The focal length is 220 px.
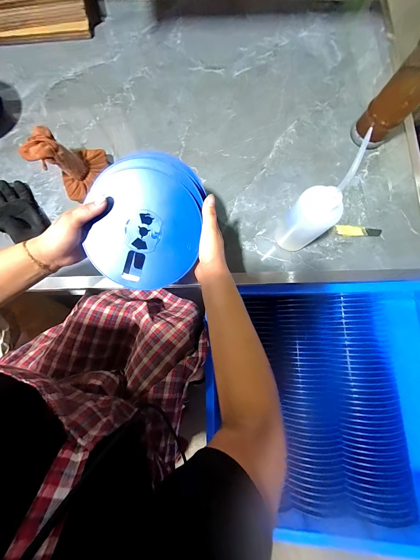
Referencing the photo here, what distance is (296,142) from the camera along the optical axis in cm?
52.1

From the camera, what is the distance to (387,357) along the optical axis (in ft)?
2.04

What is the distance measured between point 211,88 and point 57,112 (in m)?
0.37

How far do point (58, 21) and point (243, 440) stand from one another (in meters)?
0.94

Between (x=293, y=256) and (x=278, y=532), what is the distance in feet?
1.78

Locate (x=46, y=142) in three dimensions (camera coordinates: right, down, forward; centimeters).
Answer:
(-28.5, -23.9, 38.3)

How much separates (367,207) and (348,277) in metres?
0.17

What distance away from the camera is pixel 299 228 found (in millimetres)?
397

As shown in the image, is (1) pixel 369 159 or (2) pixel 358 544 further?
(1) pixel 369 159

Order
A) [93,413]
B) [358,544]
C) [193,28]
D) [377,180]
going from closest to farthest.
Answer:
[93,413] → [358,544] → [377,180] → [193,28]

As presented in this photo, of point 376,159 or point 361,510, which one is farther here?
point 376,159

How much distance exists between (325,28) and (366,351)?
34.06 inches

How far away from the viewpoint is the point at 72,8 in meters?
0.52

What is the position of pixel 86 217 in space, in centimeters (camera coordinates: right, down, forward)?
(-16.6, -8.4, 29.6)

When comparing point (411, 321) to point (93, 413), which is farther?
point (411, 321)

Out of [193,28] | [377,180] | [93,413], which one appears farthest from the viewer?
[193,28]

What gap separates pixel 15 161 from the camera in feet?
1.62

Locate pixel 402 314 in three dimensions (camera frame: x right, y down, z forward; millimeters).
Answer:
(564, 102, 646)

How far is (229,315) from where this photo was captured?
1.065 feet

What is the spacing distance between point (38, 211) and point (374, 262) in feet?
2.38

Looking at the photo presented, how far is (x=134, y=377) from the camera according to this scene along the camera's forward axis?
0.43m

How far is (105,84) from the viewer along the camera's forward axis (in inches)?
20.89

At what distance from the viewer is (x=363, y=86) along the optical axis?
1.810 ft
